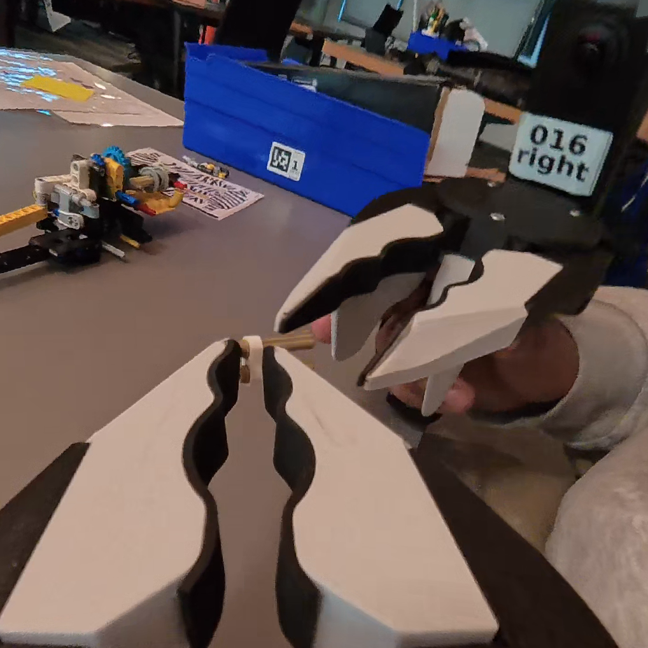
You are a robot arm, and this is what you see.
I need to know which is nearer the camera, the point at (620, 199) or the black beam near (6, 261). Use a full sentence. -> Comparing the point at (620, 199) with the black beam near (6, 261), the nearer to the camera is the black beam near (6, 261).
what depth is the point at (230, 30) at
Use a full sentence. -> The distance from the camera to the point at (230, 30) is 2414 millimetres.
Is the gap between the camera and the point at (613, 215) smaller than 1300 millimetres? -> nope
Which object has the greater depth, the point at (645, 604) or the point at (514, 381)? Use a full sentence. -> Comparing the point at (645, 604) with the point at (514, 381), the object at greater depth is the point at (514, 381).
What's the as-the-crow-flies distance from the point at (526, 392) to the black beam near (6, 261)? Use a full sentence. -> The actual distance between the point at (526, 392) and the black beam near (6, 261) is close to 298 millimetres.
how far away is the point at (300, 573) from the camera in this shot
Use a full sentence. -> The range from the camera to the point at (300, 573) is 68 millimetres.
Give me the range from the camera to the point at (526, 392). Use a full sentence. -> The photo places the point at (526, 392) at a depth of 282 millimetres.
